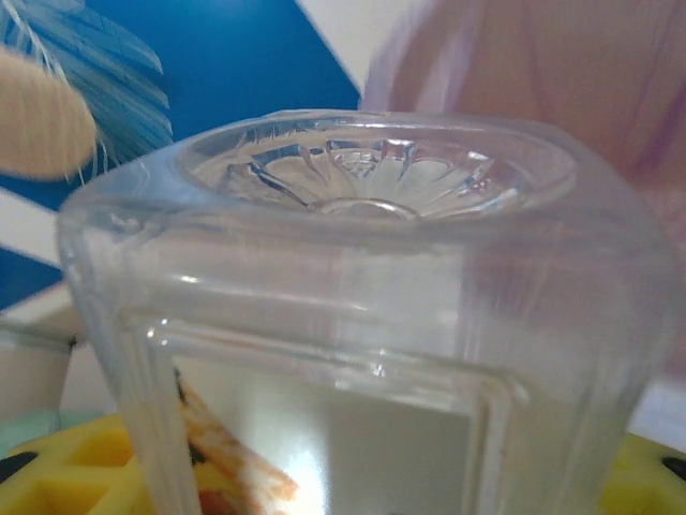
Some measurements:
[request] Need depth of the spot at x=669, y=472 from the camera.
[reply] 5.9 centimeters
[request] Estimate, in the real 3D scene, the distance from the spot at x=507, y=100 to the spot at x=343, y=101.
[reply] 17.5 centimeters
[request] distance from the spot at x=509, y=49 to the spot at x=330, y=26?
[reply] 15.3 centimeters
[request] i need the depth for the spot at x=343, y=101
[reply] 41.6 centimeters
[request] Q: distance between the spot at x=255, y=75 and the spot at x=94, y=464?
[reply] 37.8 centimeters
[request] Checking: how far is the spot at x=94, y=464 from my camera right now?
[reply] 6.2 centimeters
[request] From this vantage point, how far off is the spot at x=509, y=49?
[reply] 26.5 centimeters
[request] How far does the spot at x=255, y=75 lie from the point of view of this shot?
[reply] 38.3 centimeters
